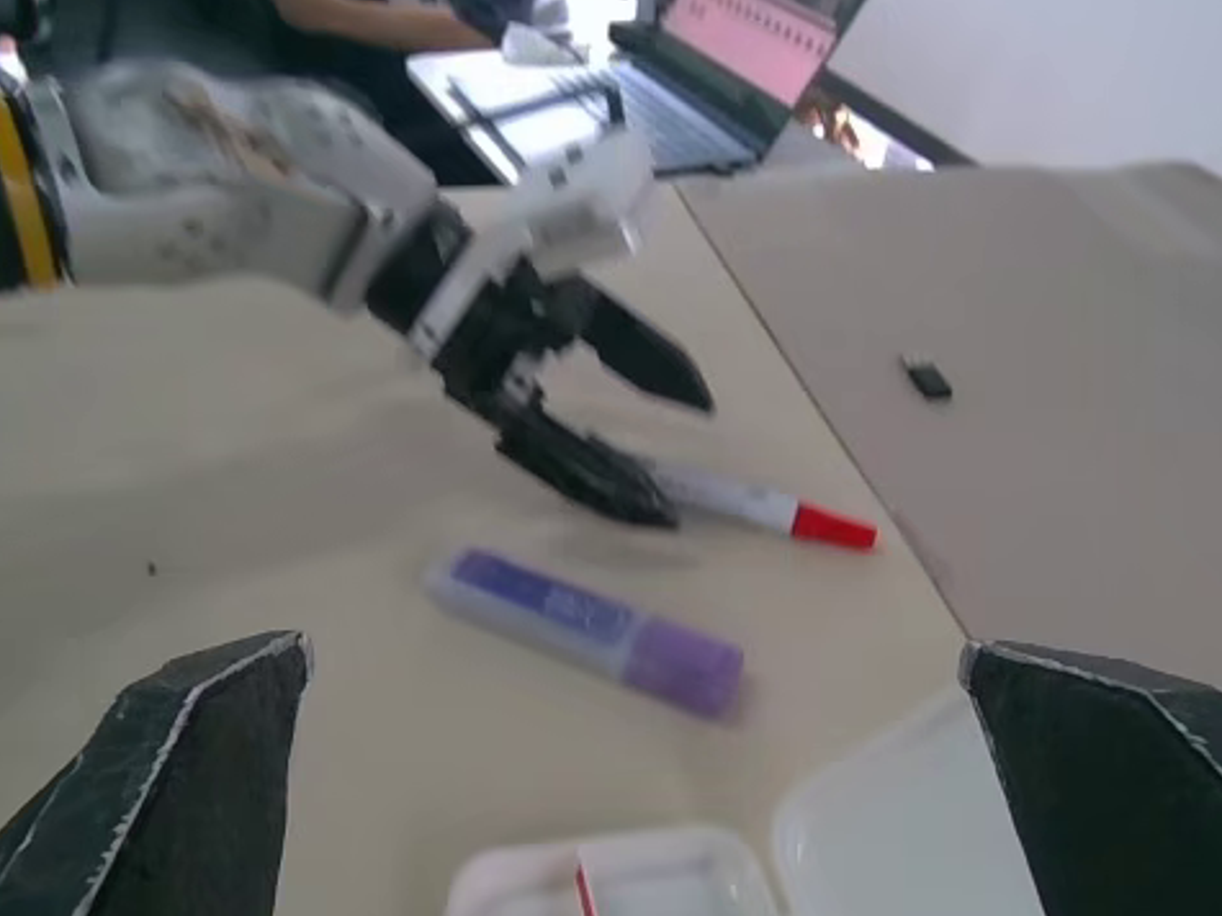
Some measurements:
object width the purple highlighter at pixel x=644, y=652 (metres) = 0.023
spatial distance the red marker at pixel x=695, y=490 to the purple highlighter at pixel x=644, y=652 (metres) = 0.094
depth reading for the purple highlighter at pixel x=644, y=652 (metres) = 0.332
